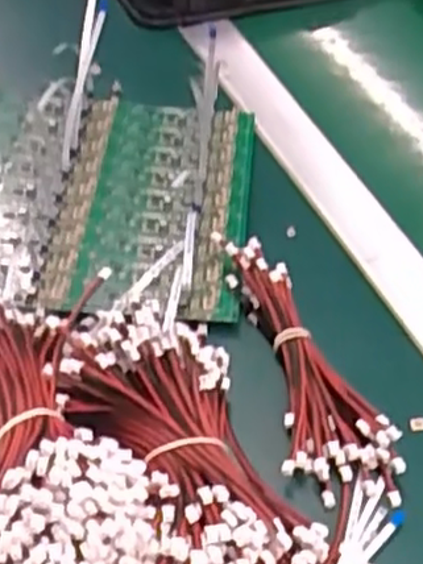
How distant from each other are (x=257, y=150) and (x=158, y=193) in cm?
7.9

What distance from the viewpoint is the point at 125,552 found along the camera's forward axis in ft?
1.095

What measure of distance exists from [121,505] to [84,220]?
21.0 centimetres

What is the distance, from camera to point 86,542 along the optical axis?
0.323m

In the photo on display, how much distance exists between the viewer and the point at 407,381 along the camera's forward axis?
0.436 metres

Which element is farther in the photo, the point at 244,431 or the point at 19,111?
the point at 19,111

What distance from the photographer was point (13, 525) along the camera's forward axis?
321 millimetres

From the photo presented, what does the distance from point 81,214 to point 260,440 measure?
0.589 feet

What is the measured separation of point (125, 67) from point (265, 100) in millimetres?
106

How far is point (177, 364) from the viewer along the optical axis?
395 millimetres

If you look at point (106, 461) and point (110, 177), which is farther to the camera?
point (110, 177)

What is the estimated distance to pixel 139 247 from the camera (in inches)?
19.46

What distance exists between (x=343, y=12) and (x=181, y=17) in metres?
0.142

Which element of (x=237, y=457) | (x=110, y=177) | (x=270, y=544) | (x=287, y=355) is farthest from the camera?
(x=110, y=177)

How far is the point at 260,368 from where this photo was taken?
1.455 ft

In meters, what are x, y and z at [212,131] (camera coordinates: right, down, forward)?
(0.002, -0.097, 0.561)

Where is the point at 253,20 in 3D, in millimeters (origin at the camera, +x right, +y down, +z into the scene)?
(36, -204, 684)

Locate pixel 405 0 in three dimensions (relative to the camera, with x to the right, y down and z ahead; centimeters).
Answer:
(16.8, -23.9, 72.8)

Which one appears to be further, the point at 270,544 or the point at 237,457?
the point at 237,457

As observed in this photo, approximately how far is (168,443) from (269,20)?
425 mm

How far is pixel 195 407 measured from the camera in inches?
15.32

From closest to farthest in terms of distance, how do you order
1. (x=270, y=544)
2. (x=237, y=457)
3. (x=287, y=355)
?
(x=270, y=544) → (x=237, y=457) → (x=287, y=355)

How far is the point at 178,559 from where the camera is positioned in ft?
1.088
